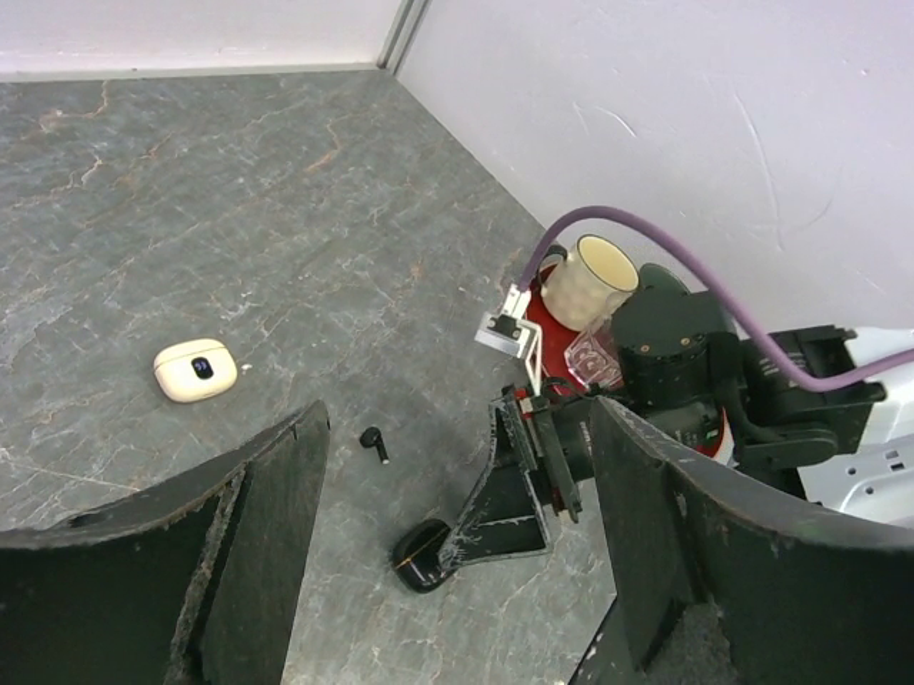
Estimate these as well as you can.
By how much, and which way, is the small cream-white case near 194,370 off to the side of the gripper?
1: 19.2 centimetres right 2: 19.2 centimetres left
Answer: 2
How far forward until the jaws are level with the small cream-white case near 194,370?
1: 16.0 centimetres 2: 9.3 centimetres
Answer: 1
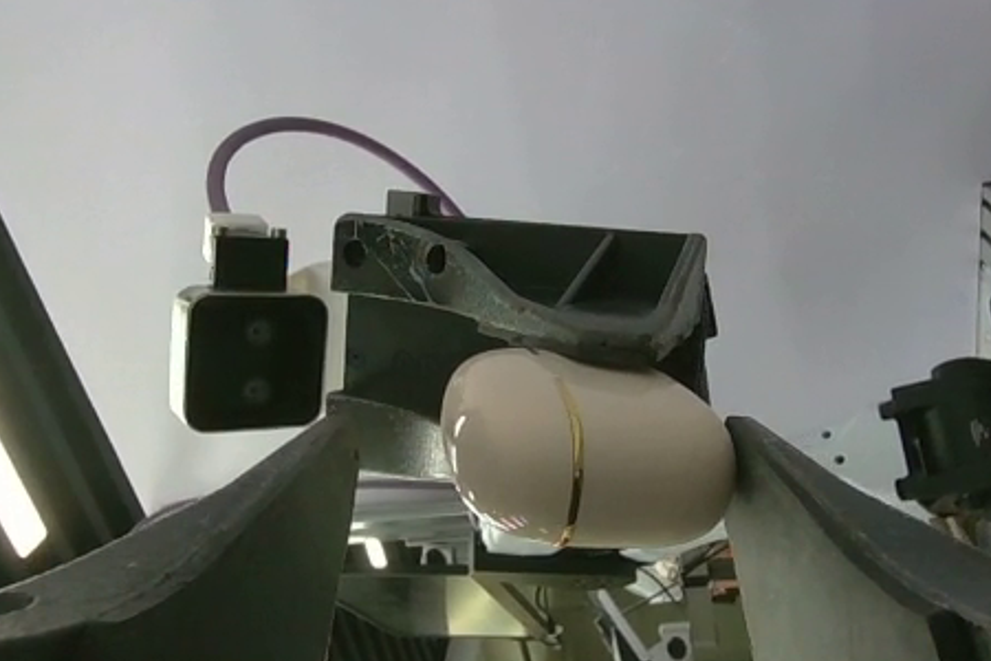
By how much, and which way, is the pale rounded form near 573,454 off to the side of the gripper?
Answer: 0.5 centimetres right
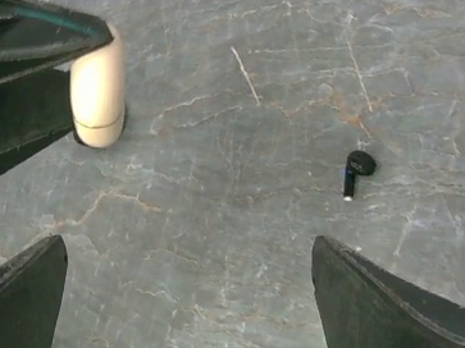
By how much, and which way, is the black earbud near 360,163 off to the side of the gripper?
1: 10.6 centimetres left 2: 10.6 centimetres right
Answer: 2
